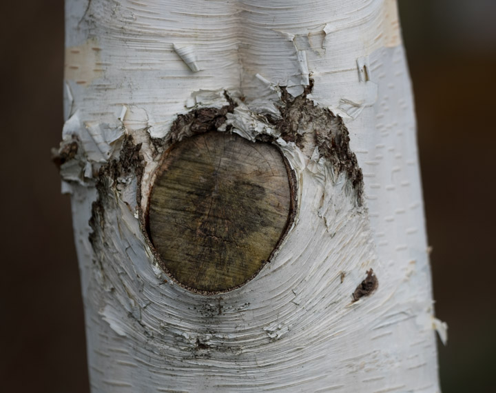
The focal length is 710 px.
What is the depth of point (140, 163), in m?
0.264
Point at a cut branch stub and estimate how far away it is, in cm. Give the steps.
Pixel: (218, 209)
Edges: (188, 288), (247, 140)
Span in the image = √((247 − 188)² + (288 − 140)²) = 159 px
Real span ≈ 5.8 cm
Depth = focal length × real span / span in the image = 710 × 5.8 / 159 = 25.9 cm
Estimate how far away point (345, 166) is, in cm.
26.8
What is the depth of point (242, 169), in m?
0.259
